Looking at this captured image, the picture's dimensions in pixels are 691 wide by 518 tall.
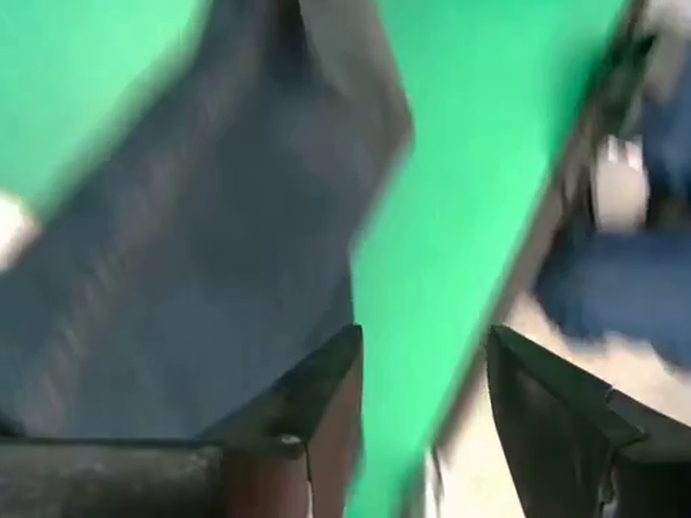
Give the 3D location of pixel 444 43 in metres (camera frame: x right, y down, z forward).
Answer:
(0.065, -0.142, 0.305)

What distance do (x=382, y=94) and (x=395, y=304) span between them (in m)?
0.14

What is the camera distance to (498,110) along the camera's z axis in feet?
1.05

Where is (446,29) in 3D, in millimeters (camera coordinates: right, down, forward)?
(67, -152, 305)

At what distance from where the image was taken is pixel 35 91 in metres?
0.25

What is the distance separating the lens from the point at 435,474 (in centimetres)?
33.5

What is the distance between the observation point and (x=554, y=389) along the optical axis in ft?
0.23

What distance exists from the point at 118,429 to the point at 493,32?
13.59 inches

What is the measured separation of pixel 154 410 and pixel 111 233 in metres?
0.11

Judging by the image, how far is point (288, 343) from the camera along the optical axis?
29.8 cm

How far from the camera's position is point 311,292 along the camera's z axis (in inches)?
11.78

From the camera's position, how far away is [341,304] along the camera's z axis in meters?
0.31

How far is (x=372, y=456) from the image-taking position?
1.065 feet

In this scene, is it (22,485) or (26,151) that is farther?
(26,151)

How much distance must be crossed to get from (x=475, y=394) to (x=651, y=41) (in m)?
0.28

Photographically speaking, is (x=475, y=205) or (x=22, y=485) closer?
(x=22, y=485)

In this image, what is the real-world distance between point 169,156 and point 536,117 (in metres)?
0.25

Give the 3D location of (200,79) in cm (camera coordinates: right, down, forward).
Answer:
(-8.2, -10.2, 26.9)

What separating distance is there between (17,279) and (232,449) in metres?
0.27

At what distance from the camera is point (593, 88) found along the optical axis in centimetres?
33.6
